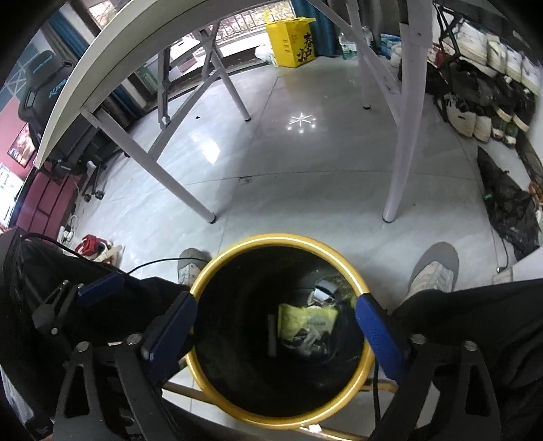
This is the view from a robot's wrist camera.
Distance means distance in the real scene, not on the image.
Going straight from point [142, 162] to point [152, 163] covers 24 mm.
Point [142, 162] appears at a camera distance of 358 mm.
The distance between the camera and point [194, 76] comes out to 1467 mm.
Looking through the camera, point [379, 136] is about 564 mm away.
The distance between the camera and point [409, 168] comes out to 281 mm.
